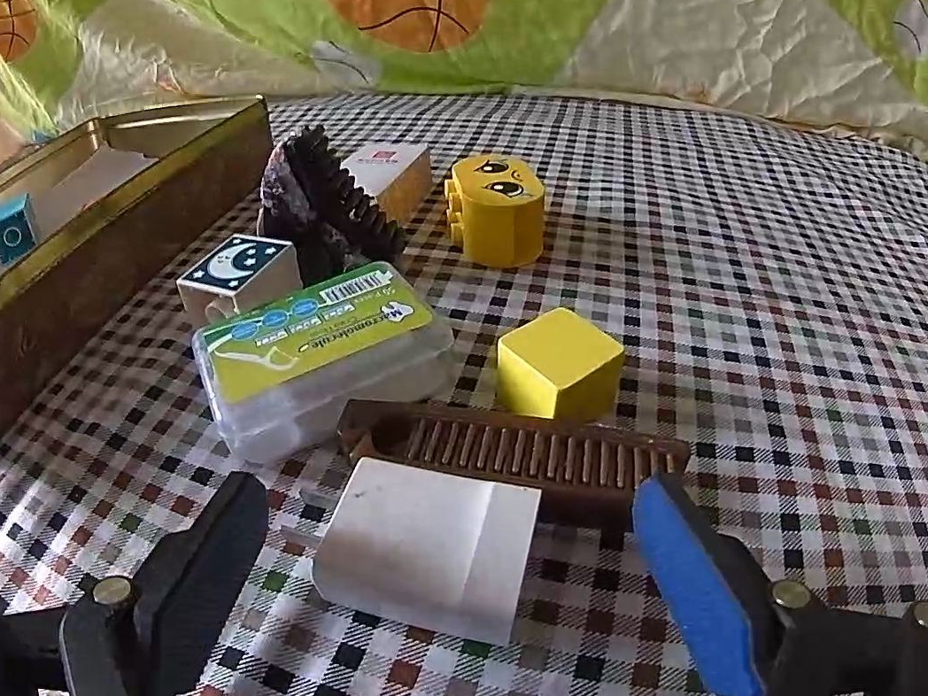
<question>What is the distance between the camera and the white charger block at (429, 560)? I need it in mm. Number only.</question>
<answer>111</answer>
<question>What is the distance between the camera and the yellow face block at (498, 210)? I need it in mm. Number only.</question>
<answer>221</answer>
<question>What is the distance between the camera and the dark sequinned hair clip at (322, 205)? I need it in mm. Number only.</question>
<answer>213</answer>
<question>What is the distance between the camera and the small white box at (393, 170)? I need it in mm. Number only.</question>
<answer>269</answer>
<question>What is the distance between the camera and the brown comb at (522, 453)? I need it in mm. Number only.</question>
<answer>139</answer>
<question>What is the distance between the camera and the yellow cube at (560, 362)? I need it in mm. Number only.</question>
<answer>153</answer>
